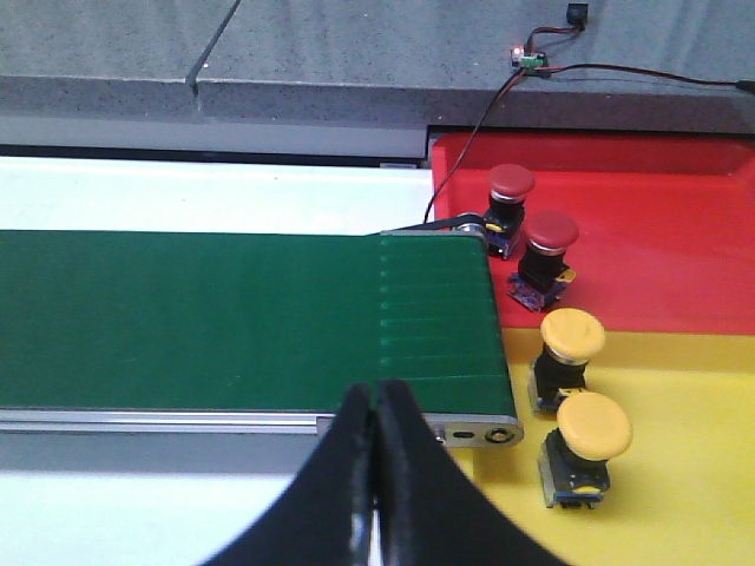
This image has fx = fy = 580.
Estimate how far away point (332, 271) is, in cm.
39.6
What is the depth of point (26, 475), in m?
0.369
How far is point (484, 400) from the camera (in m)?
0.325
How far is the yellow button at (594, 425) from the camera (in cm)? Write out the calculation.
Real span ≈ 3.5 cm
Edges: (579, 394), (610, 457)
Apparent span = sqrt((610 - 579)^2 + (457 - 394)^2) = 70 px
Distance = focal length * real span / apparent span = 580 * 3.5 / 70 = 29.0 cm
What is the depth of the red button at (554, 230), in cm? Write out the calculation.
Real span ≈ 3.7 cm
Edges: (525, 221), (576, 238)
Apparent span = sqrt((576 - 525)^2 + (238 - 221)^2) = 54 px
Distance = focal length * real span / apparent span = 580 * 3.7 / 54 = 39.7 cm
